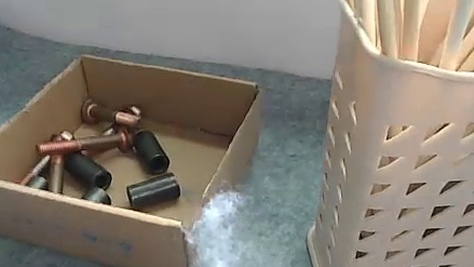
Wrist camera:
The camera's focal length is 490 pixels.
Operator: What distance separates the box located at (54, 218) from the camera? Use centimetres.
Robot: Its depth is about 29.0 centimetres.
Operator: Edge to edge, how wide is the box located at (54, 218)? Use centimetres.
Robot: Just about 16.1 centimetres.
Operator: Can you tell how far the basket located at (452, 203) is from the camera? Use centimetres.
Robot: 22.3 centimetres.
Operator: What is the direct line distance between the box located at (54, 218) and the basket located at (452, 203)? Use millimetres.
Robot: 217 millimetres or so.
